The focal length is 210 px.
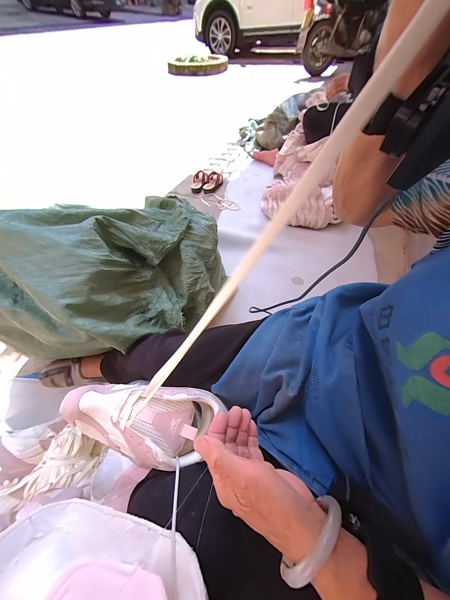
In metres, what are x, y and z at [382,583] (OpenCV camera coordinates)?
(0.112, 0.201, 0.151)

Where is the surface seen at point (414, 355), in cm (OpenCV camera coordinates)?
(16.8, 4.9, 18.9)

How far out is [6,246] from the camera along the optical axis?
0.41m

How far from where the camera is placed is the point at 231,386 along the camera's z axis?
0.34 m

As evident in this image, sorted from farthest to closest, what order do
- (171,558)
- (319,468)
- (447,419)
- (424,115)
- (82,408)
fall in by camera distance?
(82,408) → (319,468) → (171,558) → (447,419) → (424,115)

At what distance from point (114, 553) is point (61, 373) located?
0.49 m

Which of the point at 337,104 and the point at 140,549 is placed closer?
the point at 140,549

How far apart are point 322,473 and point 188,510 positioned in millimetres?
165

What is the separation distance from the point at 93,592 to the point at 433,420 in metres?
0.35

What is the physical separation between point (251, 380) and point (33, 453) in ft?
1.74

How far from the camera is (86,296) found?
423 millimetres

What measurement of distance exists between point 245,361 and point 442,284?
0.25 meters

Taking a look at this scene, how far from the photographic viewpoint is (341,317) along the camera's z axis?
1.193 feet

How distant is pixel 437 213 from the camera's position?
21.7cm

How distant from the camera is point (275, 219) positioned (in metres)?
1.18

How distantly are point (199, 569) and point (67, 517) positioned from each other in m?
0.16

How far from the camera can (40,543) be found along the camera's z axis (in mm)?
233

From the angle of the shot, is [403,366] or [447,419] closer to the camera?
[447,419]

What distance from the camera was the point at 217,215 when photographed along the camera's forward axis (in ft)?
4.17

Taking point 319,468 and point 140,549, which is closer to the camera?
point 140,549

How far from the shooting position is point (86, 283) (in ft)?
1.38

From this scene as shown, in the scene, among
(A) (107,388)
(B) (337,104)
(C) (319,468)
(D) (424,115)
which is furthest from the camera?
(B) (337,104)

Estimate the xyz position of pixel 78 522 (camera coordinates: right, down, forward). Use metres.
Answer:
(-0.164, 0.248, 0.238)
